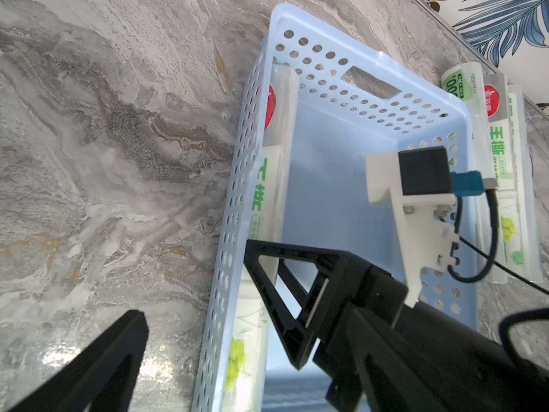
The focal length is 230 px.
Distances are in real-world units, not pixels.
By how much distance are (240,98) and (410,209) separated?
183 mm

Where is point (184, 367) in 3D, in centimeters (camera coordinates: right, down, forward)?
(-7.8, 12.9, 19.7)

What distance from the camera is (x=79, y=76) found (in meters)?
0.17

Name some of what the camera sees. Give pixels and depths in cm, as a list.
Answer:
- basket (335,107): 27.6 cm

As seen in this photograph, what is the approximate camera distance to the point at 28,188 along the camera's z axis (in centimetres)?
15.3

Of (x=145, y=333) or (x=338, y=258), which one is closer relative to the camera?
(x=145, y=333)

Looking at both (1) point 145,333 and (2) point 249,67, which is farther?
(2) point 249,67

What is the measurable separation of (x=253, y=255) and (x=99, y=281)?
0.12m

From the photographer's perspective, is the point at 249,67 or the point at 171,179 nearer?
the point at 171,179

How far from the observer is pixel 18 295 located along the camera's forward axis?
0.15 meters

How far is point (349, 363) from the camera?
0.14m

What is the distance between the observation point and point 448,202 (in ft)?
0.52

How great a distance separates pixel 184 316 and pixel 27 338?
0.353 ft

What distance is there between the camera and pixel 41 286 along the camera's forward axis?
154mm

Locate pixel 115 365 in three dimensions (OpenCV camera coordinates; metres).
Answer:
(-0.053, 0.050, 0.074)

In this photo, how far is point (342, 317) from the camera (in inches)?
5.40

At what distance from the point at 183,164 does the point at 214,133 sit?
44 mm

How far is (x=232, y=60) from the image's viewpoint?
23.8 cm
